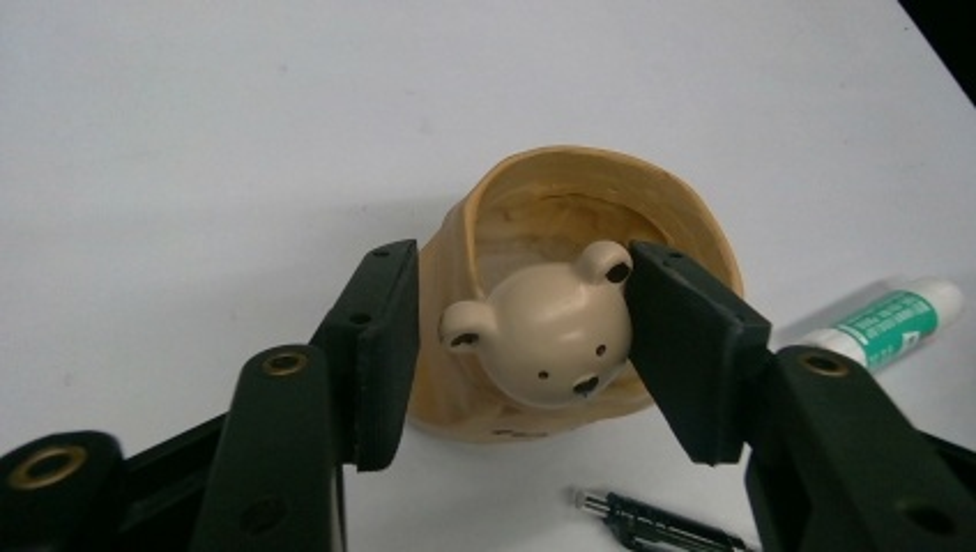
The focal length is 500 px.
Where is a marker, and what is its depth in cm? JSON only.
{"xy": [880, 332], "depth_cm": 21.2}
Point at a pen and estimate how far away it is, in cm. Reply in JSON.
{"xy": [647, 527], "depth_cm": 16.8}
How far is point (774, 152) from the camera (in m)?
0.28
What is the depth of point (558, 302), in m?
0.07
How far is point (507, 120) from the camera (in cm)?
23.2
